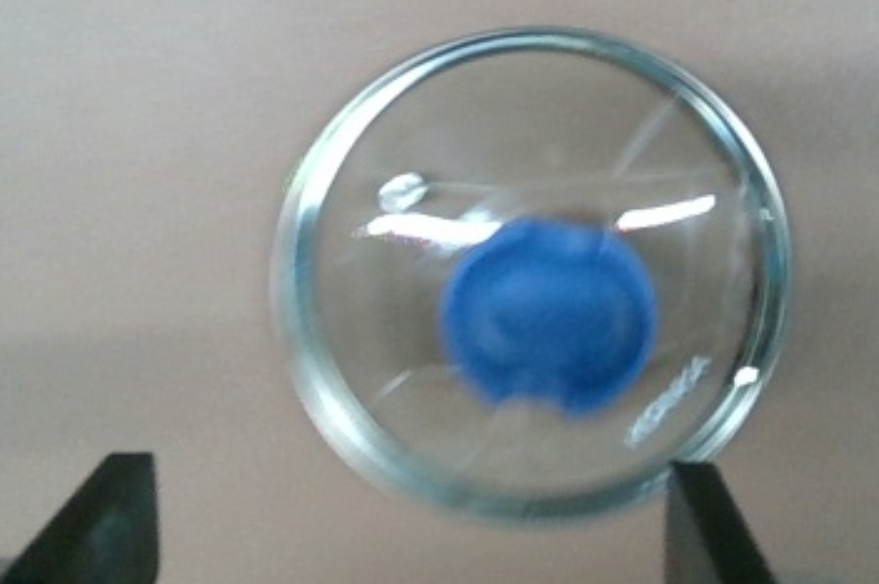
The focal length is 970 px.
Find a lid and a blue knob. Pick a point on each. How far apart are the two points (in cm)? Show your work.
Lid: at (533, 245), depth ≈ 28.1 cm
Blue knob: at (550, 303), depth ≈ 28.0 cm
Difference across the image ≈ 1.7 cm
Depth difference = 28.1 - 28.0 = 0.1 cm
Total distance = √(difference across the image² + depth difference²) = √(1.7² + 0.1²) = 1.7 cm
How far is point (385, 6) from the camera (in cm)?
32.8
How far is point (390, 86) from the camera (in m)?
0.330
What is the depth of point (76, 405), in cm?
34.0
